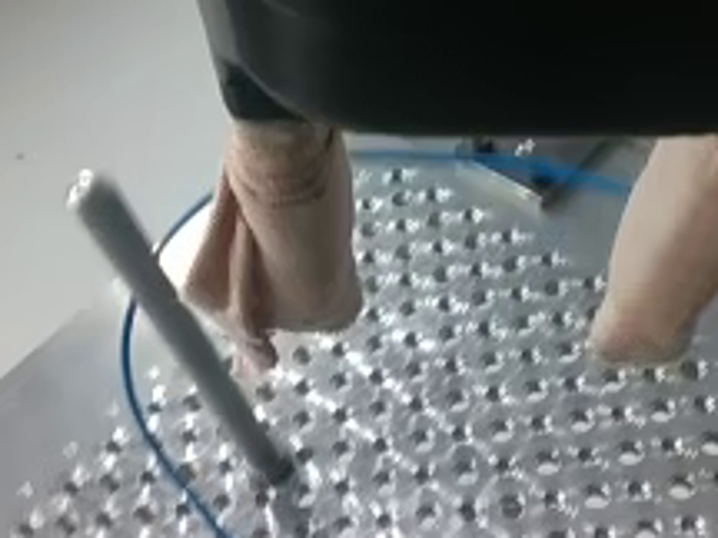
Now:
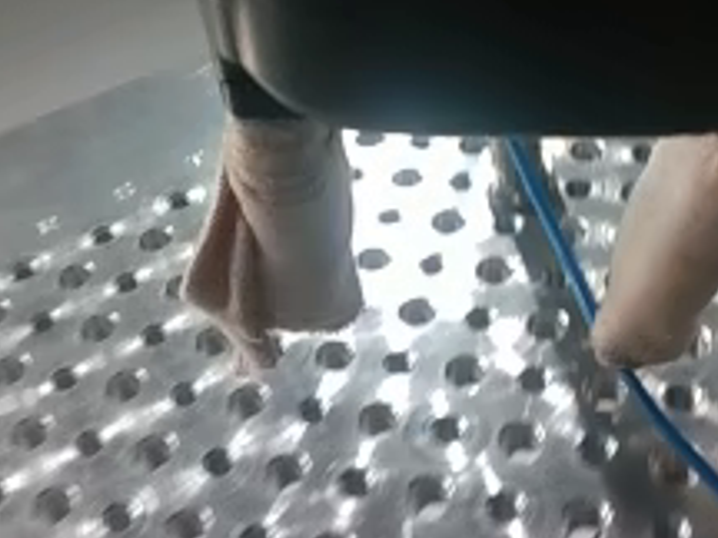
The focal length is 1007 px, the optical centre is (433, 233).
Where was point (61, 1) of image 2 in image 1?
out of view
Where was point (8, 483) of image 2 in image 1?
out of view
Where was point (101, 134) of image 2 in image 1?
out of view
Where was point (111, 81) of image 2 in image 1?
out of view
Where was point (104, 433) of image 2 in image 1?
out of view
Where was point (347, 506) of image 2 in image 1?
out of view
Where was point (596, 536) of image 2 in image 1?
out of view
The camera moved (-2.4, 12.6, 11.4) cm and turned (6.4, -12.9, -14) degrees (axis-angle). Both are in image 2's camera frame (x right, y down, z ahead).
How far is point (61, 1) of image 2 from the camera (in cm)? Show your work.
In image 1: out of view, so can't triangulate
Depth by eye ≈ 34.4 cm
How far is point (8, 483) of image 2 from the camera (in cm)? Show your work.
In image 1: out of view, so can't triangulate
Depth by eye ≈ 19.9 cm
